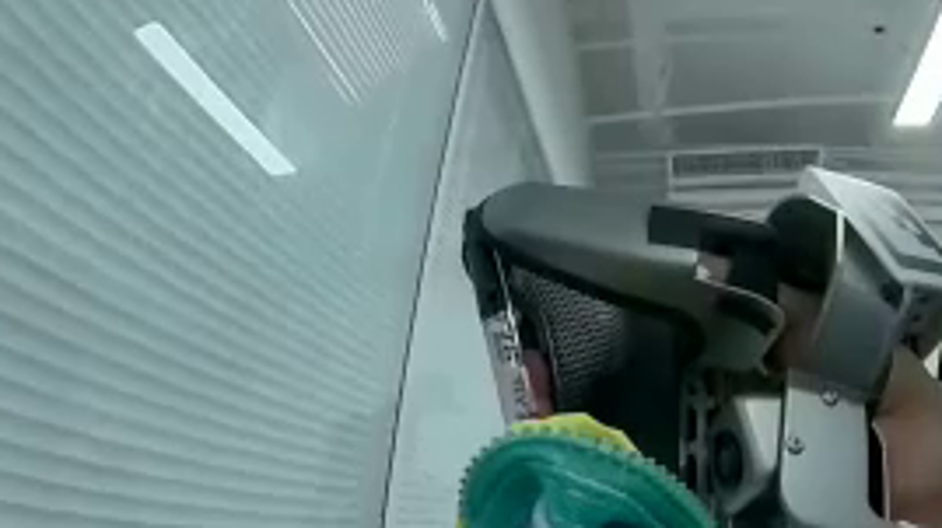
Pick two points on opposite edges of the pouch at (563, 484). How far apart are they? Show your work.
True size ~ 4.5 cm
Edge pixels: (460, 484), (681, 484)
Size in the image = 681 - 460 = 221 px
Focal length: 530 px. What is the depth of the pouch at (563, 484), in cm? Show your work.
Depth = focal length * true size / size in the image = 530 * 4.5 / 221 = 10.8 cm
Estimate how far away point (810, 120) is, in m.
2.812
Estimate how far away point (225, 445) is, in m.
0.508
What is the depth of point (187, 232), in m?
0.478
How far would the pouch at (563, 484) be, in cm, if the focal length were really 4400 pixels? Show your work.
Depth = focal length * true size / size in the image = 4400 * 4.5 / 221 = 89.6 cm
